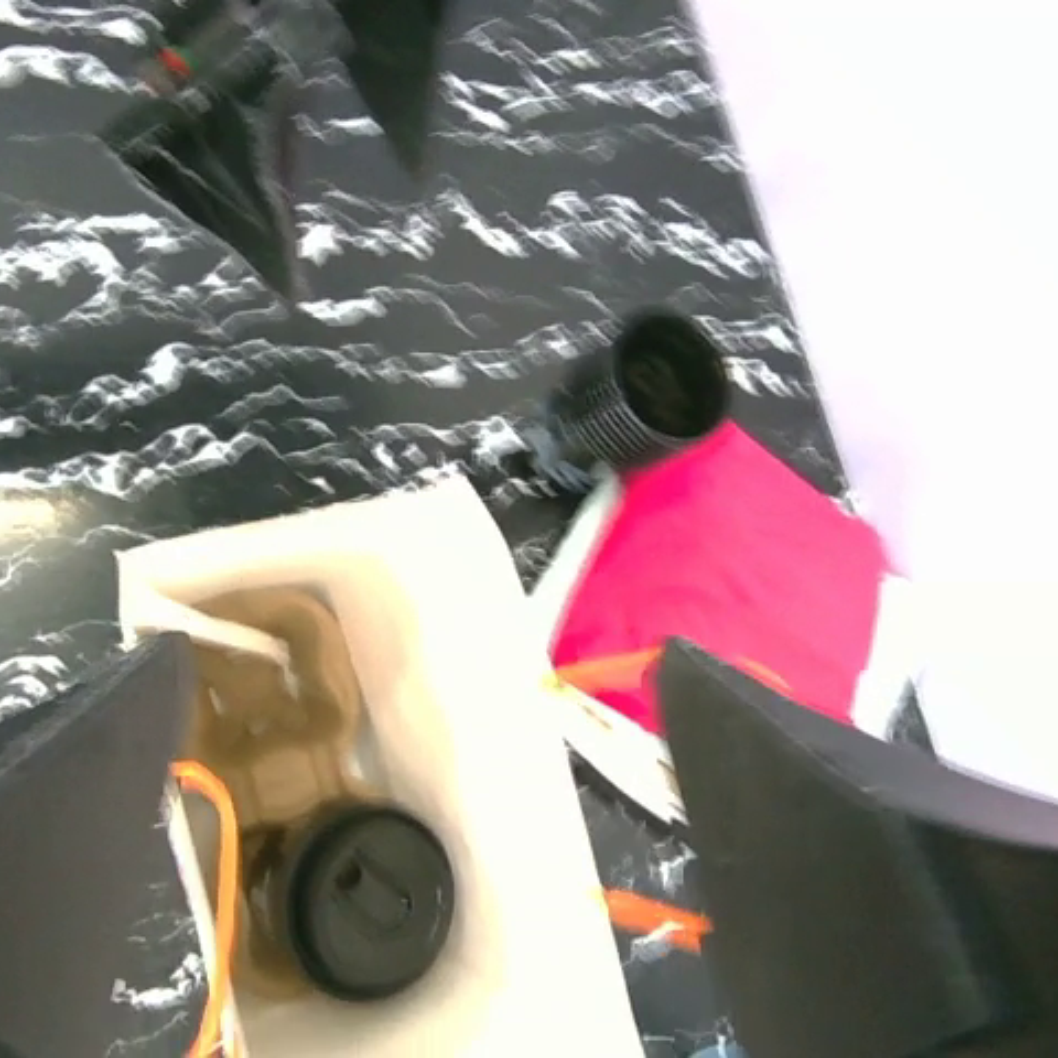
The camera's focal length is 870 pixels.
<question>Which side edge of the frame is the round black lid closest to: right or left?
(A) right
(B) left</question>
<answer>B</answer>
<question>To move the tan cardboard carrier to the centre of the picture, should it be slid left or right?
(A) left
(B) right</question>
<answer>B</answer>
